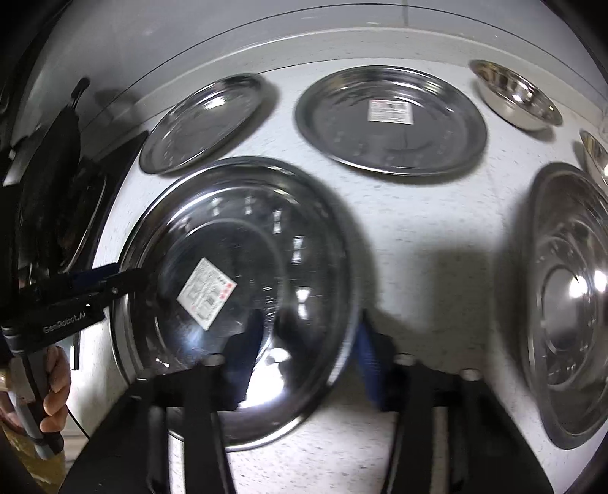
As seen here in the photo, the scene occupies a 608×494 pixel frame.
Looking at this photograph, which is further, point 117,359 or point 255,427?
point 117,359

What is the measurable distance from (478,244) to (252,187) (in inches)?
6.52

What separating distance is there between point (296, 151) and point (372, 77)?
141 millimetres

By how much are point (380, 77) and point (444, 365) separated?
27.6cm

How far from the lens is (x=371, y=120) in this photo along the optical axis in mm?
176

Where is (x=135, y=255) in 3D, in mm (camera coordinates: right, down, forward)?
(-158, 0, 174)

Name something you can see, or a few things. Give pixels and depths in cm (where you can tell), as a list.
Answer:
- small bowl (517, 95)
- labelled plate (391, 120): 17.2 cm

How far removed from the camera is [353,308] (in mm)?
117

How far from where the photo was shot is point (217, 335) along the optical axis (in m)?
0.140

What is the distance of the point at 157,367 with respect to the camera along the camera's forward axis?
0.138m

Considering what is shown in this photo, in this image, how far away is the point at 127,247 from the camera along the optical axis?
0.172 meters

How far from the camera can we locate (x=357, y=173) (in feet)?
0.521

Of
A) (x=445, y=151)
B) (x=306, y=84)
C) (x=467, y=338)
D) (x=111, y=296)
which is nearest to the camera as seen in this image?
(x=467, y=338)

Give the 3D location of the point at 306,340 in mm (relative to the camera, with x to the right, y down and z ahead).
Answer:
(1, 47, 125)

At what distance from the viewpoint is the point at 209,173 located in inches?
6.87

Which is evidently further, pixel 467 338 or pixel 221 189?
pixel 221 189

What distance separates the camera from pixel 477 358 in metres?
0.098

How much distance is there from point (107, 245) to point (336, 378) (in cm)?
29.8
